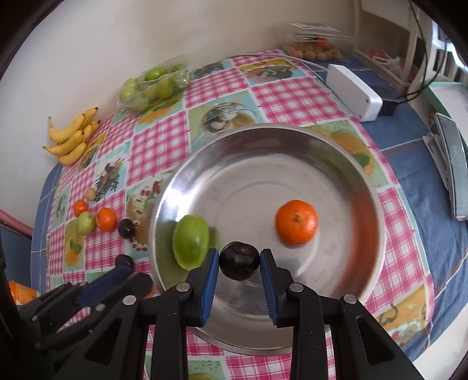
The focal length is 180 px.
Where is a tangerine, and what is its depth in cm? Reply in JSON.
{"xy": [296, 221], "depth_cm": 14.3}
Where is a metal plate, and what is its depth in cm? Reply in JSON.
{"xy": [236, 181], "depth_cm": 21.0}
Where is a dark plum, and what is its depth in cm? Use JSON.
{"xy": [239, 259], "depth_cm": 11.8}
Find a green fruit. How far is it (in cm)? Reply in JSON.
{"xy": [190, 238], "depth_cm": 16.4}
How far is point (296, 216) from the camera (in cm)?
14.4
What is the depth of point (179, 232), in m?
0.169
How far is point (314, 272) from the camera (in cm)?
15.5
